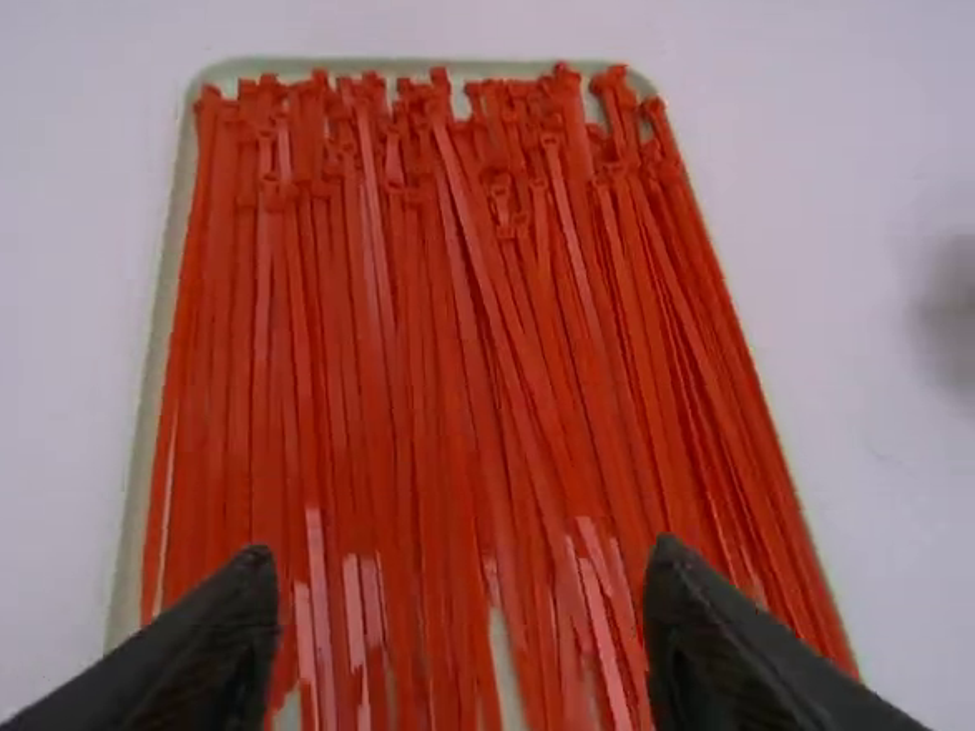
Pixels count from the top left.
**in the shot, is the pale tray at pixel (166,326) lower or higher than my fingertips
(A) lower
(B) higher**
B

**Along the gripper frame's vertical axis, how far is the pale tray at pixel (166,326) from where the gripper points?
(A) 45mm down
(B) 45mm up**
A

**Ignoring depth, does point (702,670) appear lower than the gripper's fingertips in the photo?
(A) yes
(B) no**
A

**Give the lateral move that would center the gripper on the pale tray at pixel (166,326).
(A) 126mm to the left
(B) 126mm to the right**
A

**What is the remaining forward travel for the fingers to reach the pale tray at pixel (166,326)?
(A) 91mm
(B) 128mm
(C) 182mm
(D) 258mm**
C

